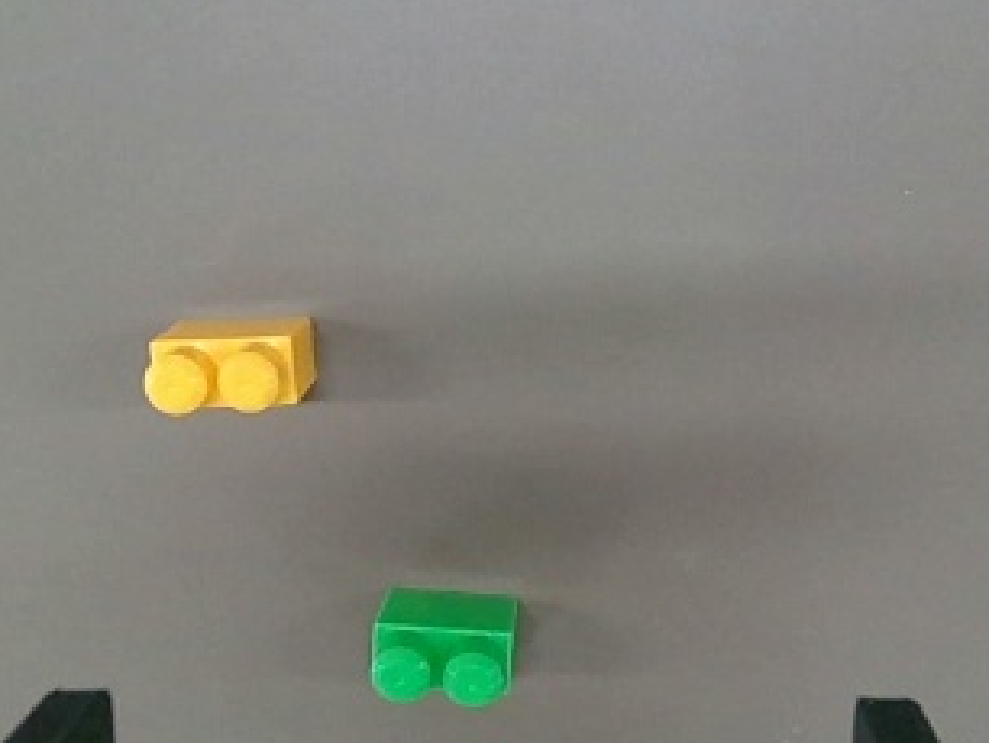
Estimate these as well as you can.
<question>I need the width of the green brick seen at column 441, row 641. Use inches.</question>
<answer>Looks like 1.7 inches.</answer>
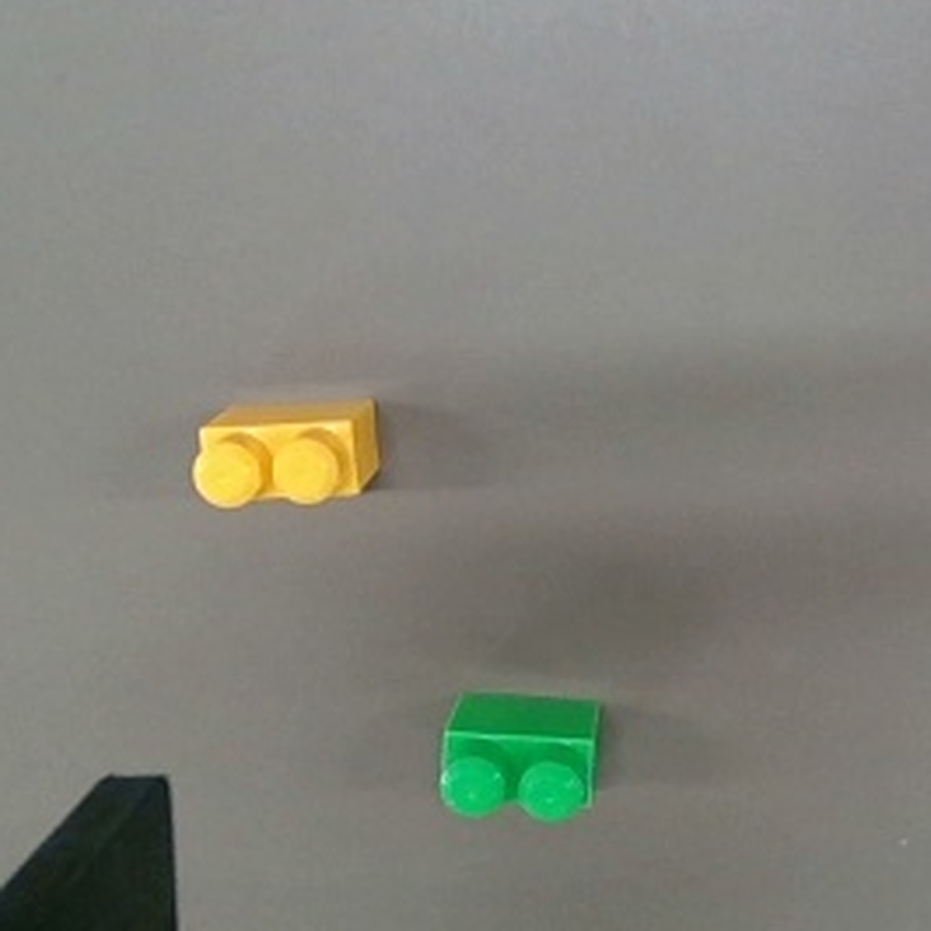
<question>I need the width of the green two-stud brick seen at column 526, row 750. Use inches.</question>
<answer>Looks like 1.7 inches.</answer>
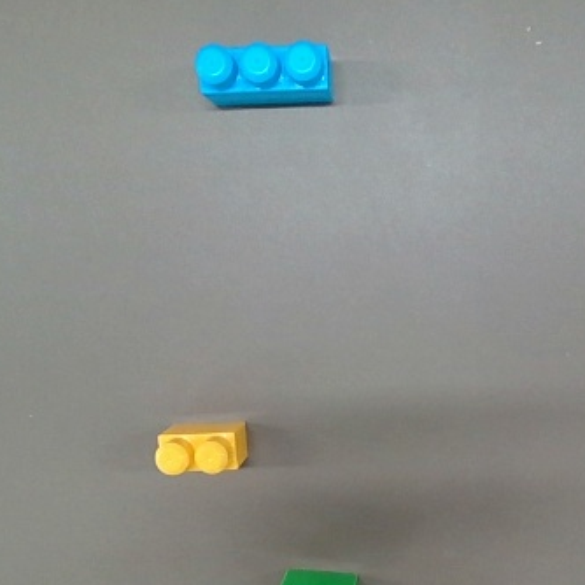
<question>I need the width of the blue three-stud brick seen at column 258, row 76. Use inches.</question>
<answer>Looks like 1.7 inches.</answer>
